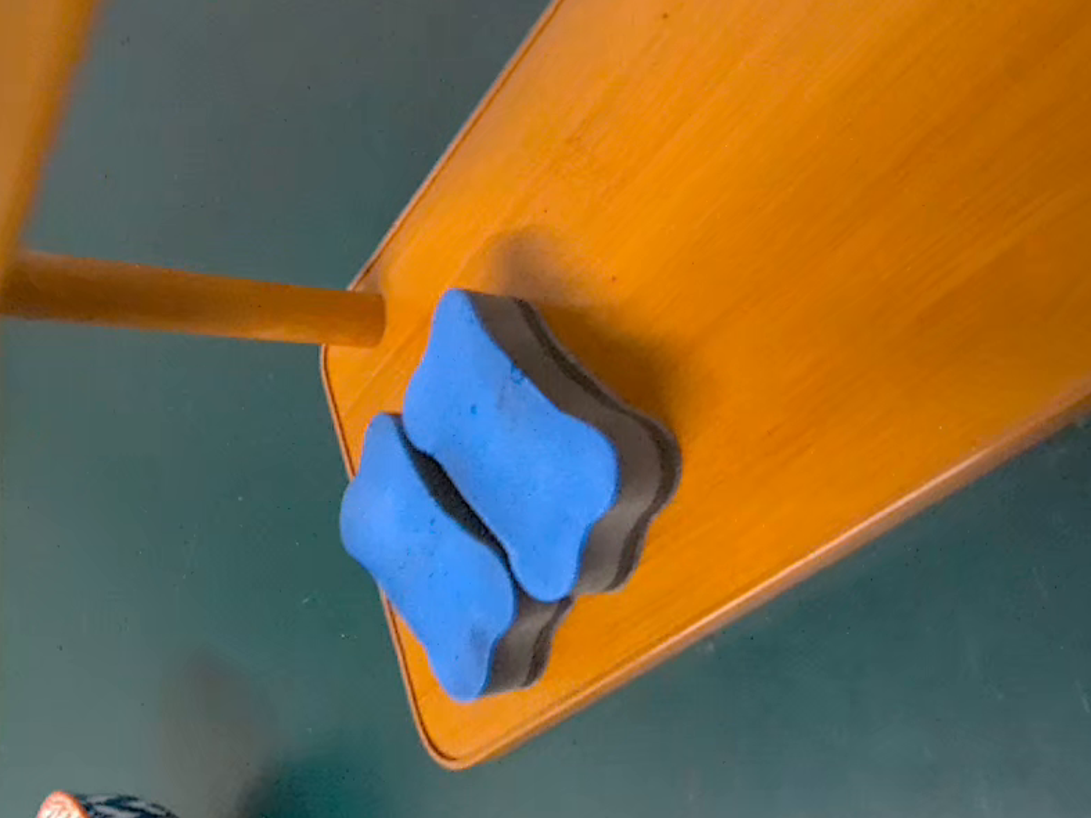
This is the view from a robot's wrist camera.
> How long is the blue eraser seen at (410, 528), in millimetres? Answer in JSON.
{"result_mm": 64}
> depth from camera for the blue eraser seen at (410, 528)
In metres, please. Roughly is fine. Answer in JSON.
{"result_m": 0.22}
